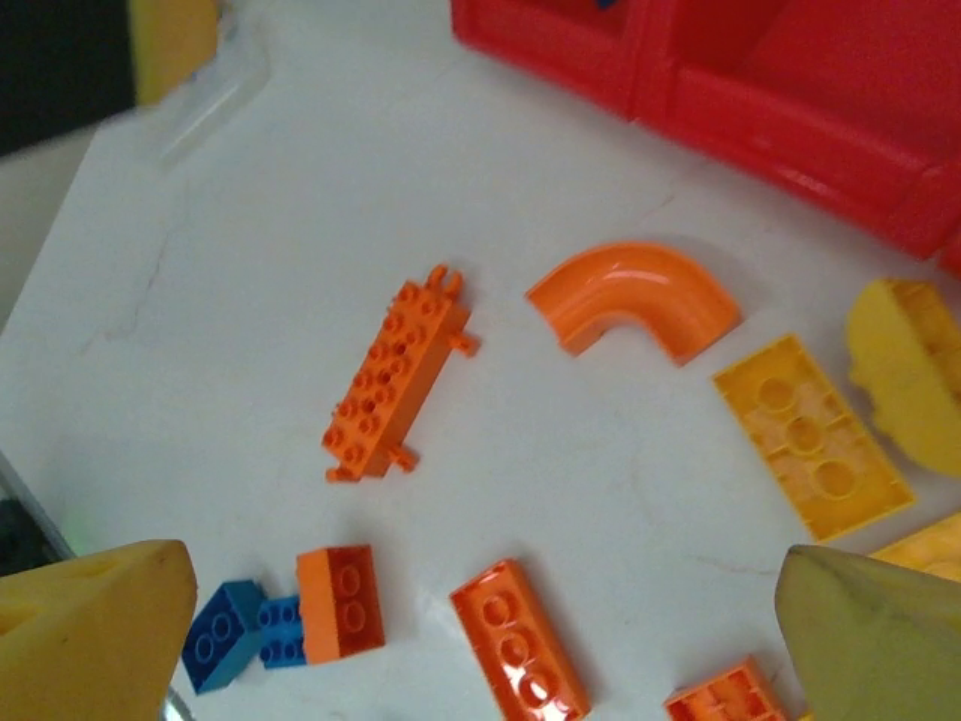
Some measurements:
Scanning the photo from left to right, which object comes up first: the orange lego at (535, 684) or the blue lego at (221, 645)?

the blue lego

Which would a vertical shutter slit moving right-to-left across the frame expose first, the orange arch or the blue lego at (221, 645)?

the orange arch

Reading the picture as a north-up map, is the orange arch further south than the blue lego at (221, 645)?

no

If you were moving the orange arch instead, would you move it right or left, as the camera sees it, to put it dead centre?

left

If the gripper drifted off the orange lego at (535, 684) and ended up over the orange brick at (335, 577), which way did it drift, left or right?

left

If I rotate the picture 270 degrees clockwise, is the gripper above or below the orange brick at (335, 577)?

above

